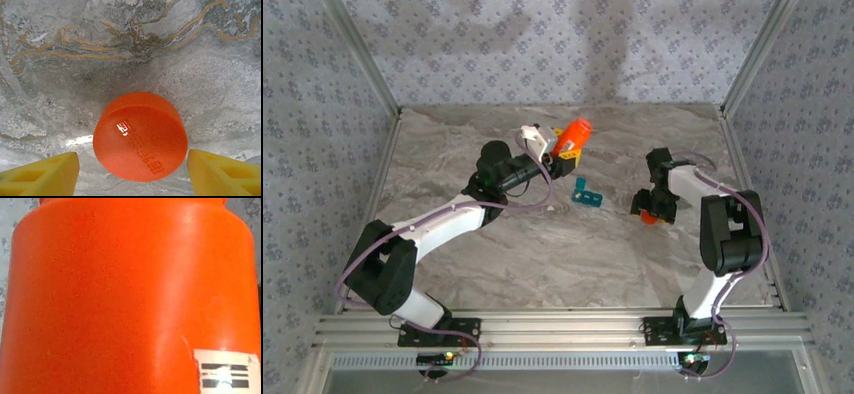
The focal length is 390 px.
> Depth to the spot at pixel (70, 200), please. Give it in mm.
64 mm
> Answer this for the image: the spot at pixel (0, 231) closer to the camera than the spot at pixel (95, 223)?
No
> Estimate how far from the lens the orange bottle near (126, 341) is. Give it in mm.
57 mm
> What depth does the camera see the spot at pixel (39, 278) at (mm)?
64 mm
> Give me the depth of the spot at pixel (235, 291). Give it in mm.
67 mm
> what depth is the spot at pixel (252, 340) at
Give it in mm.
69 mm
